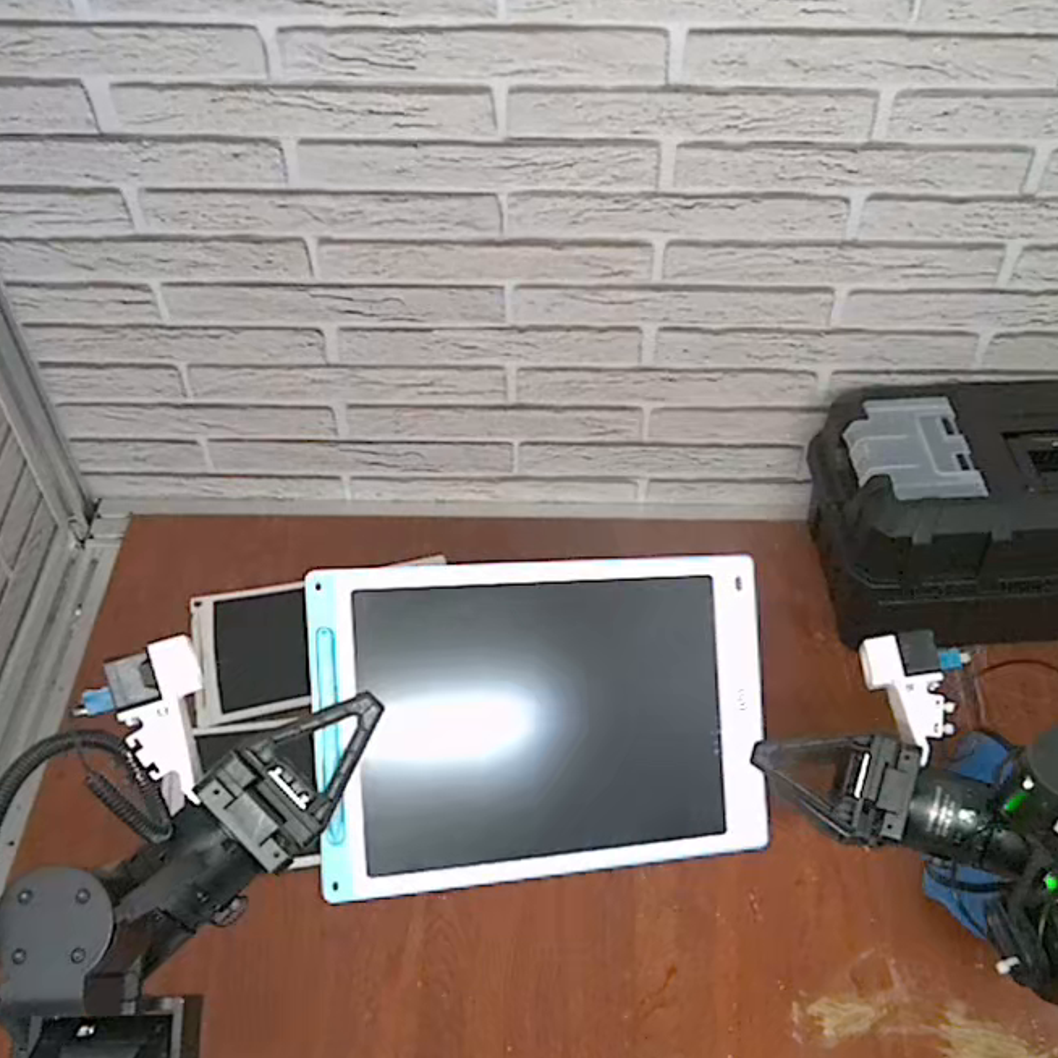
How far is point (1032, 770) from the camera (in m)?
0.68
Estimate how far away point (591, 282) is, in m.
1.06
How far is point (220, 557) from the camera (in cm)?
120.1
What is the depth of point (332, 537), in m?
1.21
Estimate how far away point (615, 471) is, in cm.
123.4
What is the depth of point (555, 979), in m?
0.92
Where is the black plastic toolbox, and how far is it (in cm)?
(945, 513), 99.4 cm
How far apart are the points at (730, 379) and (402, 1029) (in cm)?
67.0
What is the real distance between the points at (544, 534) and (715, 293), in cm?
30.2
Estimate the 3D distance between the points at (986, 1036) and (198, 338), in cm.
92.0
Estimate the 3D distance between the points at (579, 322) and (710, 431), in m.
0.19
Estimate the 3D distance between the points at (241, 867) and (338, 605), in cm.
15.4
